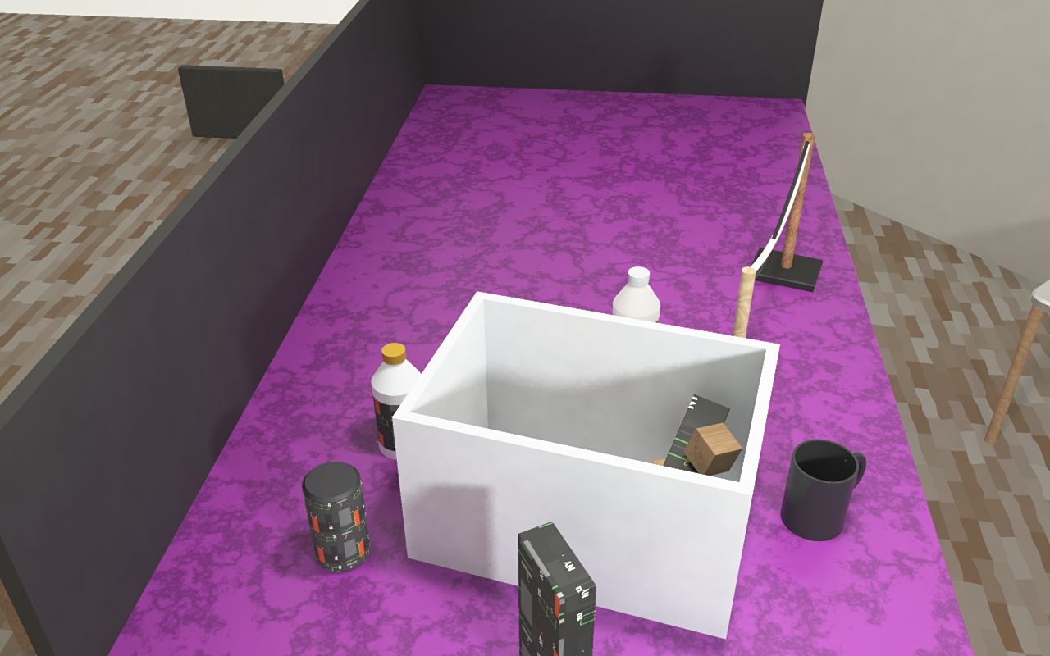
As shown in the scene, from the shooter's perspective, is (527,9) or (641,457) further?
(527,9)

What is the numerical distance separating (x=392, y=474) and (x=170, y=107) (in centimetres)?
372.7

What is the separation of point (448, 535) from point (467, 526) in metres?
0.034

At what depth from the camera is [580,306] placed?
1.593m

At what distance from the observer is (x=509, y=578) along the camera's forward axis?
1.112 m

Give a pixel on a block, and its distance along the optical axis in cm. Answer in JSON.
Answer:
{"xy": [712, 449], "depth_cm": 104.8}

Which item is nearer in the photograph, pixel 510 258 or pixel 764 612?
pixel 764 612

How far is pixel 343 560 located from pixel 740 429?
1.669ft

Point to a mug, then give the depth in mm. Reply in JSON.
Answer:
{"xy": [817, 498], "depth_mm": 1130}

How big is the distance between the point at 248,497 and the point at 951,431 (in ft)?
6.618

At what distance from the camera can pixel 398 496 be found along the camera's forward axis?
1235 millimetres

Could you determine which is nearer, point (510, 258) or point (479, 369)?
point (479, 369)

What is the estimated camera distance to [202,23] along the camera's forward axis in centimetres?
549.5

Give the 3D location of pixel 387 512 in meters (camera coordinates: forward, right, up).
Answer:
(1.211, -0.174, -0.234)

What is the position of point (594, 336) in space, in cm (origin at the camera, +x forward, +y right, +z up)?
(119.0, 8.6, -1.1)

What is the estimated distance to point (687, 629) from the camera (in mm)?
1064

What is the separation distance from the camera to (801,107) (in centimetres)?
229.0

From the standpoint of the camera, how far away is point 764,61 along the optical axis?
2.290 meters

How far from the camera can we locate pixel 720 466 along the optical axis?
1.069m
